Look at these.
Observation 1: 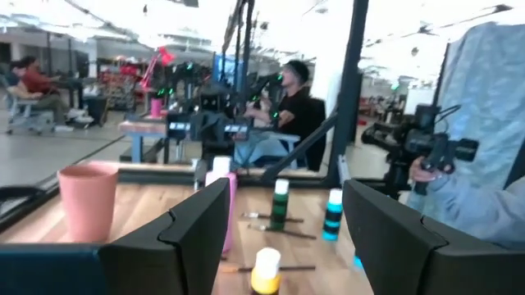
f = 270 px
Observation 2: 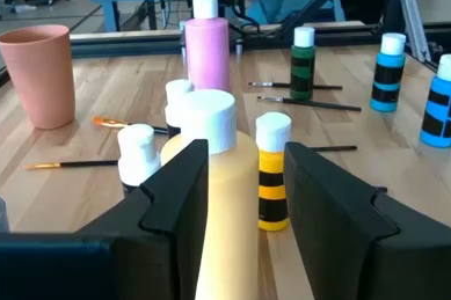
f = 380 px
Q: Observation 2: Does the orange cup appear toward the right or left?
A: left
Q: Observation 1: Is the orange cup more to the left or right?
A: left
